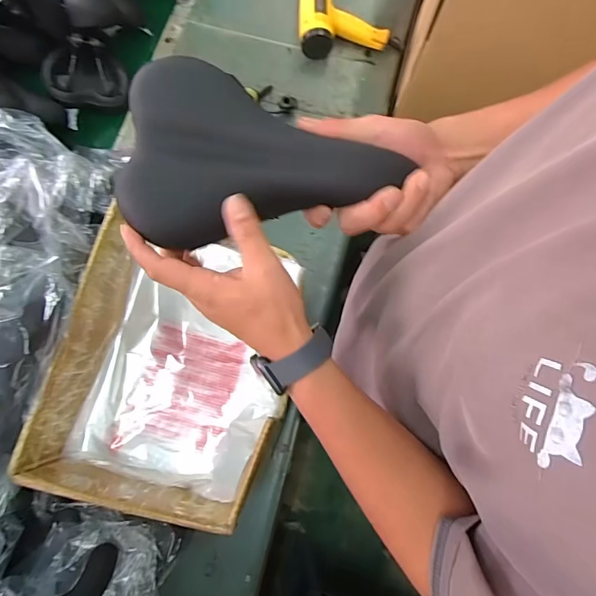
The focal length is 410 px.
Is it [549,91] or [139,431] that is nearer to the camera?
[549,91]

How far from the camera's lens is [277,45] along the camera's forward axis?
89.6 centimetres

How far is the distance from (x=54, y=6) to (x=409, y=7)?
0.807 m

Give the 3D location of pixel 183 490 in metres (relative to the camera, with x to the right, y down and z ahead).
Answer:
(-0.168, 0.278, 0.600)

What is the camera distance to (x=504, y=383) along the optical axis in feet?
0.726

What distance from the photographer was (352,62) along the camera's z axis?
0.893m

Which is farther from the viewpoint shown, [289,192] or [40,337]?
[40,337]

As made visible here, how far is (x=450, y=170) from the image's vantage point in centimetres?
38.0

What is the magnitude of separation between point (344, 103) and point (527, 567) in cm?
85.5

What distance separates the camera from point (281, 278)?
0.330 meters

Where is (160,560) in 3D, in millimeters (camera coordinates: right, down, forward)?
(-206, 391, 620)

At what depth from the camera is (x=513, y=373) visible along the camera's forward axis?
218 mm

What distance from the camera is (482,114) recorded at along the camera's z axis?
15.24 inches

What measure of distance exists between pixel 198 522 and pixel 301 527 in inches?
36.08

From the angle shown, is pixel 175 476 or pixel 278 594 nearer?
pixel 175 476

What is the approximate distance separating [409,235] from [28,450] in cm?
54.2

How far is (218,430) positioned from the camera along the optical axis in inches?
26.32

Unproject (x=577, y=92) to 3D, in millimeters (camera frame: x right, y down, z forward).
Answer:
(173, -128, 258)

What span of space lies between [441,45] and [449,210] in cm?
50.4

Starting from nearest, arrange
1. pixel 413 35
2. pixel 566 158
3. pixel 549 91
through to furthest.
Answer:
1. pixel 566 158
2. pixel 549 91
3. pixel 413 35

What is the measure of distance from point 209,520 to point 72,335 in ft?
0.985

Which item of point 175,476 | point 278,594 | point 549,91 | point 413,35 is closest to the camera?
point 549,91

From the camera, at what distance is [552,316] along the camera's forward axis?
0.207 metres
